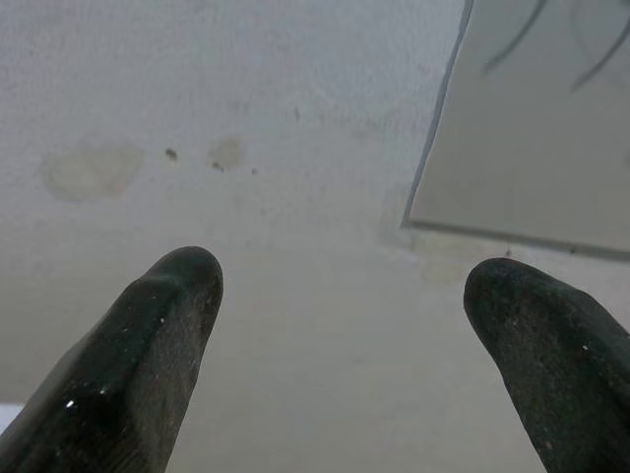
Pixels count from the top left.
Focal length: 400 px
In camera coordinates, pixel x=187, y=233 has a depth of 314 millimeters.
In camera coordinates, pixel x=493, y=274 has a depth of 93 millimeters.
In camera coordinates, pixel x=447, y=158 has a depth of 293 millimeters.
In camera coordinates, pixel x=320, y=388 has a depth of 388 millimeters.
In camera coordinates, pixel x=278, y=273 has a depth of 332 millimeters.
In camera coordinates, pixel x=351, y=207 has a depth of 310 millimeters.
